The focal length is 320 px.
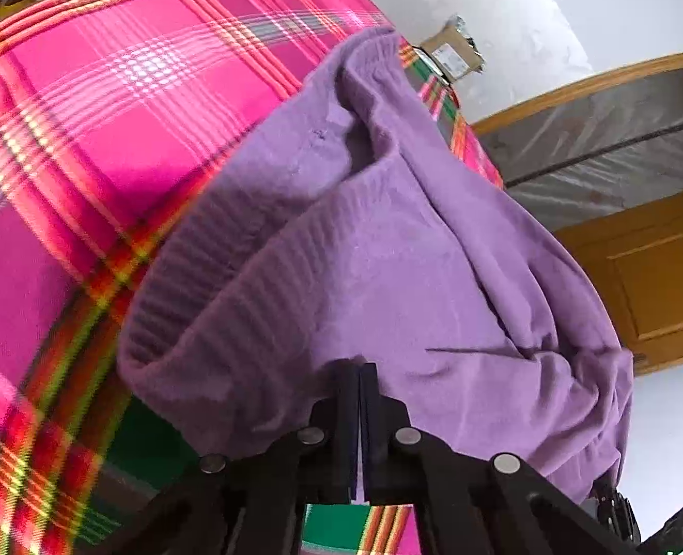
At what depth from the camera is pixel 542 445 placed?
157 millimetres

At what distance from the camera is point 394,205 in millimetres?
180

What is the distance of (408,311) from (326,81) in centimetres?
14.0

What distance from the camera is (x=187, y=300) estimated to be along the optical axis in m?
0.090

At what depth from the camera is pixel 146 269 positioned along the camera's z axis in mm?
88

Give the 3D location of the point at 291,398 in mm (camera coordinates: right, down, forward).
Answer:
(-18, 41, 101)

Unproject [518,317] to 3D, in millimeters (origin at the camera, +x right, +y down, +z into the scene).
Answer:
(136, 30, 215)

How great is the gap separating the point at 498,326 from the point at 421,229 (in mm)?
101

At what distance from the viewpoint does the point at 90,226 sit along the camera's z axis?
2.97 inches

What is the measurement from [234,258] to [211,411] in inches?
2.06

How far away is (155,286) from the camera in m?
0.083

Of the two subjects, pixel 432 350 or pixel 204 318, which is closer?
pixel 204 318

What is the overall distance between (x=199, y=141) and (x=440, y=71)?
3.792 ft

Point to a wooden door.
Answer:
(672, 278)

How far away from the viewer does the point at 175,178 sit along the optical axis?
102mm

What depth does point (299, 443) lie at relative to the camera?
70 mm

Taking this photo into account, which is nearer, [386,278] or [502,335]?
[386,278]

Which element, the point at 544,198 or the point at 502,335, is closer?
the point at 502,335

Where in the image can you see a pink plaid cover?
[105,107]

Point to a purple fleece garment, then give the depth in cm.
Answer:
[363,247], 14.8 cm
